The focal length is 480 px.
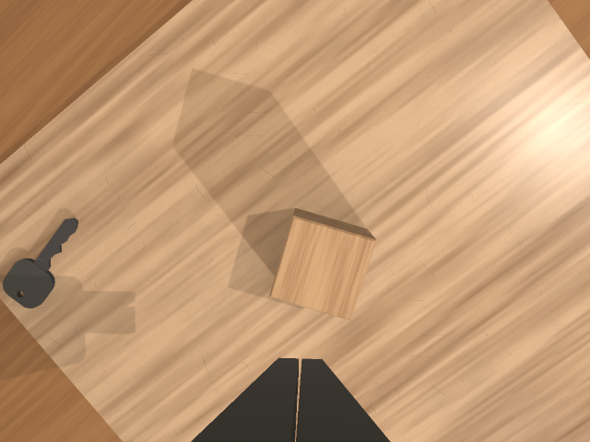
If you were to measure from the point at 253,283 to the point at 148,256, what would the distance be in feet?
0.196

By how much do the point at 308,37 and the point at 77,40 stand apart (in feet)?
0.403

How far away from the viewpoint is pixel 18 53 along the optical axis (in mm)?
260

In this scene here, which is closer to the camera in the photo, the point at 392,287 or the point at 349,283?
the point at 349,283

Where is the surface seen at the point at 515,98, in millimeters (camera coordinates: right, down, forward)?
(115, -64, 253)

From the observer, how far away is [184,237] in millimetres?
267

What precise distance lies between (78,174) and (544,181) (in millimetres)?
251

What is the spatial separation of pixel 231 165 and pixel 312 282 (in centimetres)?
8.1

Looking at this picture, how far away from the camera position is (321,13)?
251mm

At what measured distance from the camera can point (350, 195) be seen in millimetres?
261

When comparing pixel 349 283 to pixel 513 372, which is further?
pixel 513 372

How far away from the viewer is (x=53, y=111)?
0.263m

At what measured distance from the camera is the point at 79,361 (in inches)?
10.92

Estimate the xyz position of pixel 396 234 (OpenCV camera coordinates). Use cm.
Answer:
(5.5, 0.7, 26.3)

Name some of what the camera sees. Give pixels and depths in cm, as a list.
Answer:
- cube (323, 264): 22.5 cm
- key (37, 271): 26.8 cm

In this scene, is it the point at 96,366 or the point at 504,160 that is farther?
the point at 96,366

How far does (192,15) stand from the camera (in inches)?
9.95

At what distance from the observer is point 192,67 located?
256 millimetres
